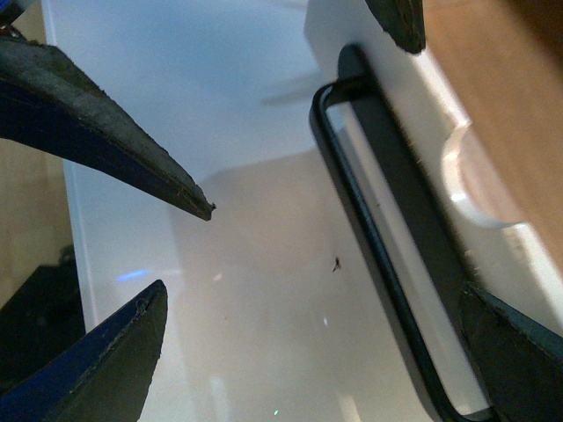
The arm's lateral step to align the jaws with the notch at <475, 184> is 10.6 centimetres to the right.
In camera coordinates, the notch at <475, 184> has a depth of 20.5 centimetres.
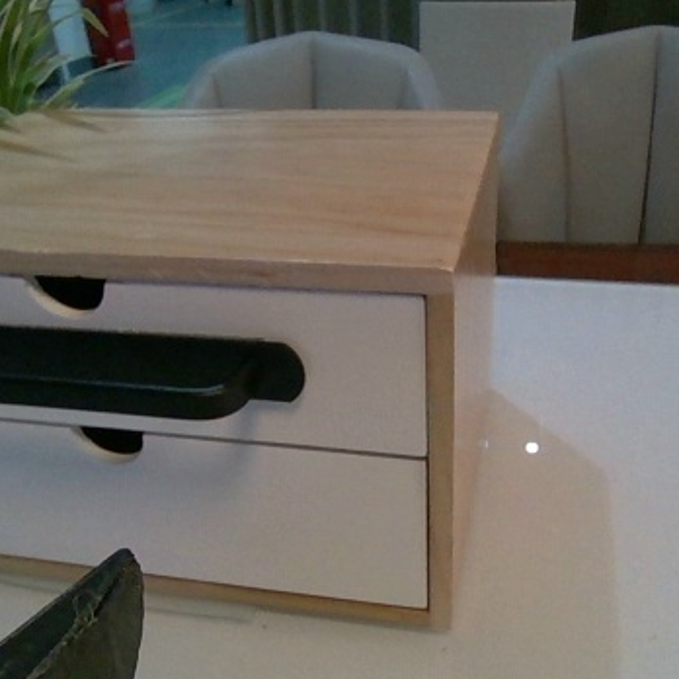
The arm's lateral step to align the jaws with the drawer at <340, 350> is 3.2 centimetres to the left.
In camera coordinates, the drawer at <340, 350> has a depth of 32.9 centimetres.
